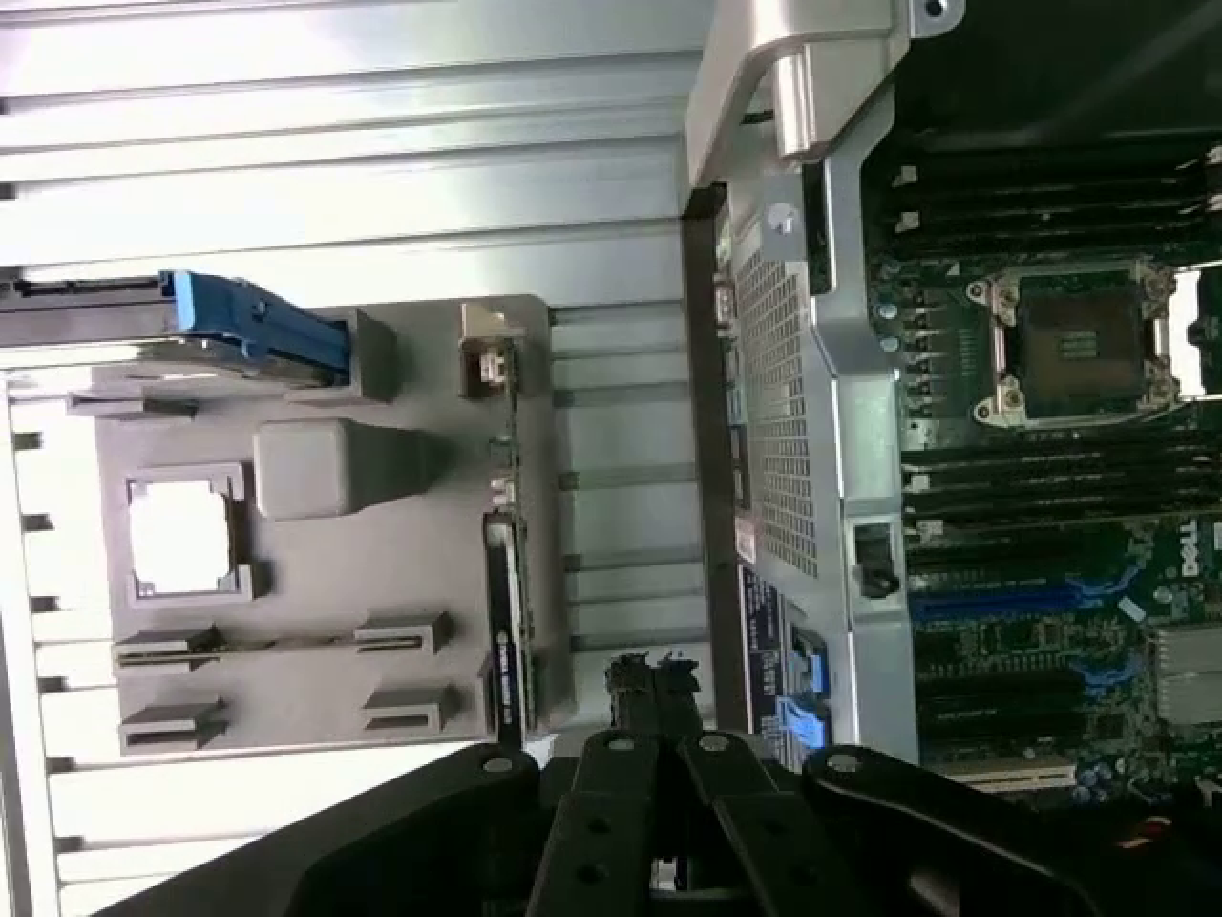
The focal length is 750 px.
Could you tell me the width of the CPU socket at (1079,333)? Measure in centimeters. about 8.2 centimeters
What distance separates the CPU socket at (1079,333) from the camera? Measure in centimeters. about 34.5 centimeters
